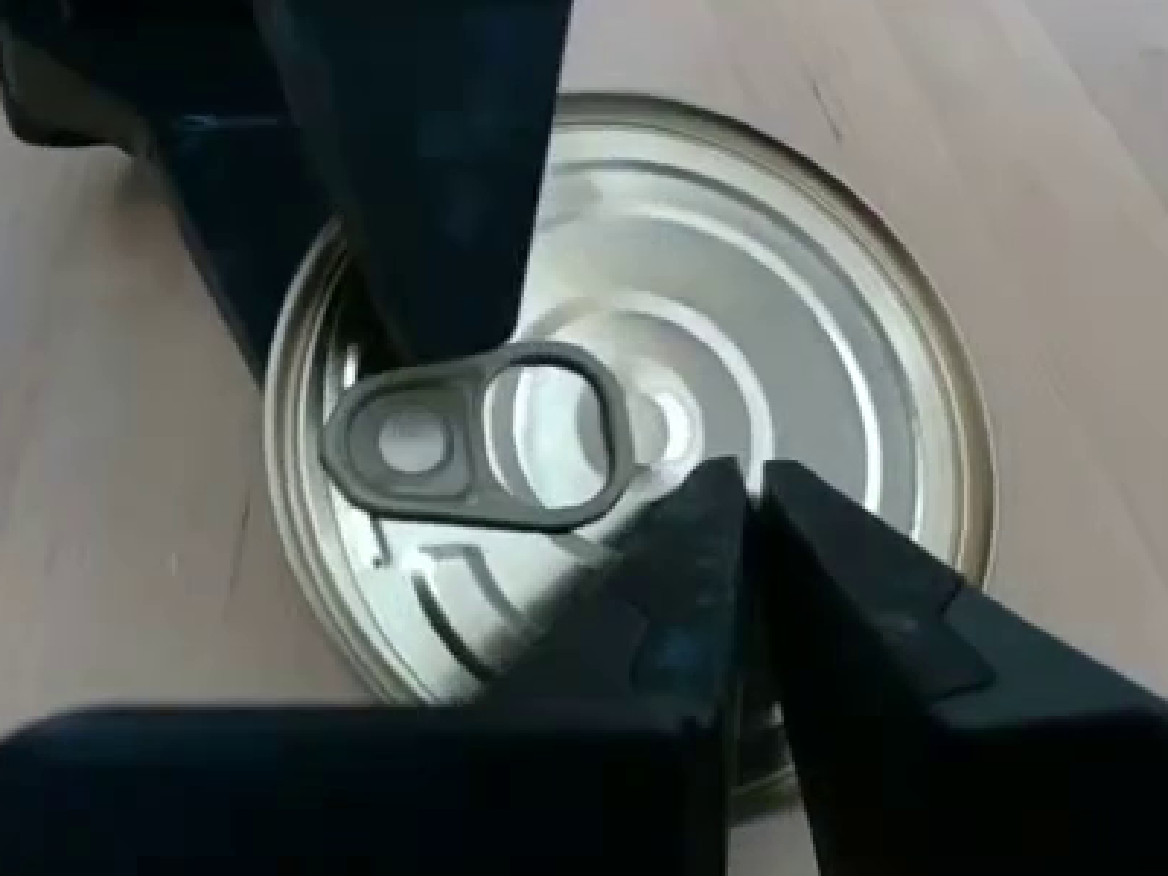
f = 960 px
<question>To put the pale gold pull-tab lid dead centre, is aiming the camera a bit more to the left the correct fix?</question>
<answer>yes</answer>
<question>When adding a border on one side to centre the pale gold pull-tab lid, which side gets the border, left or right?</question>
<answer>left</answer>
